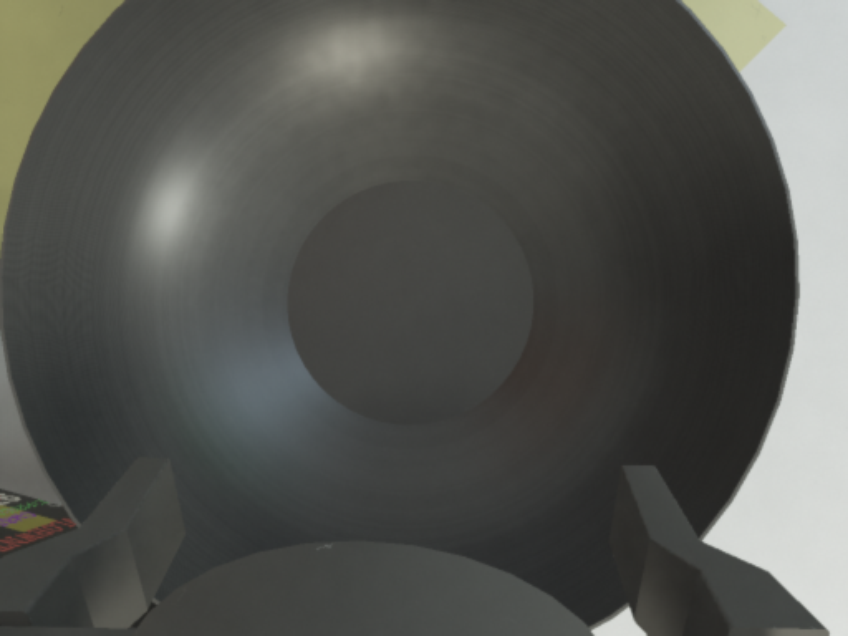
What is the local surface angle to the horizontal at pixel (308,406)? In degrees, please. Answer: 29
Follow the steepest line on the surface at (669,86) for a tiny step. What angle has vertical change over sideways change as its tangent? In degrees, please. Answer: 75
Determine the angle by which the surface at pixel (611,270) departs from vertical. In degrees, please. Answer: 52
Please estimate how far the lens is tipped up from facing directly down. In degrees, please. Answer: 7
